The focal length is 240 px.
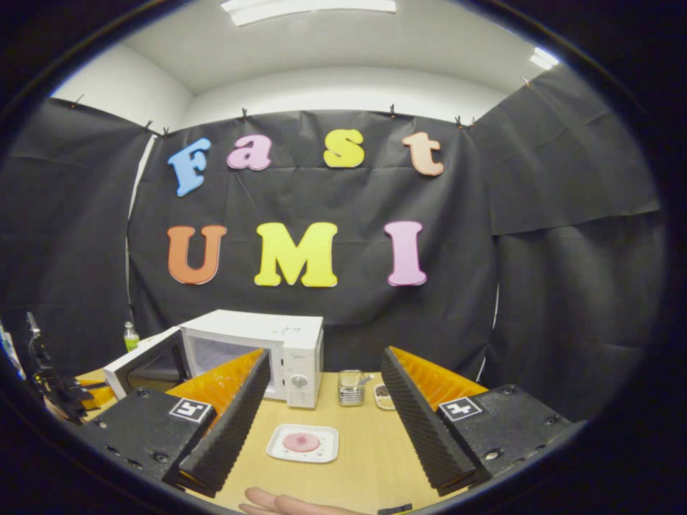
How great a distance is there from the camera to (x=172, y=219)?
84.1 centimetres

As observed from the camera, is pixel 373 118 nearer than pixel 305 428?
No

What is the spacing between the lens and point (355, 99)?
1.054 m

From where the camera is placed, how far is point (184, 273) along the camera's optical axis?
858 millimetres

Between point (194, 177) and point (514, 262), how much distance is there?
154.3 cm

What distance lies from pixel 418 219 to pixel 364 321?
0.545 meters

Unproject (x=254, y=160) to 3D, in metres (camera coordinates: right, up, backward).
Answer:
(-0.407, 0.527, -0.938)

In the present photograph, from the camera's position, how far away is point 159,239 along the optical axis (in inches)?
32.13

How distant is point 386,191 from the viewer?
967mm

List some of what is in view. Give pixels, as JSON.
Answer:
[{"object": "food plate", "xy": [303, 443]}, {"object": "table", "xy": [373, 458]}]

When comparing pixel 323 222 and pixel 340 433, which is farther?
pixel 323 222

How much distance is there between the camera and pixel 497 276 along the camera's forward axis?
3.080 feet

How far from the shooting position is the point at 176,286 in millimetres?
844

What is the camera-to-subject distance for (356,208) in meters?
0.969

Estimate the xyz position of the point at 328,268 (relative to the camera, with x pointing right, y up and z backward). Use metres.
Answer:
(-0.060, -0.052, -0.948)

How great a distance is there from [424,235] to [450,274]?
0.749 feet

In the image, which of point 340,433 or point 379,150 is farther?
point 379,150

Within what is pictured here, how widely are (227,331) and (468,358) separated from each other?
3.540 feet
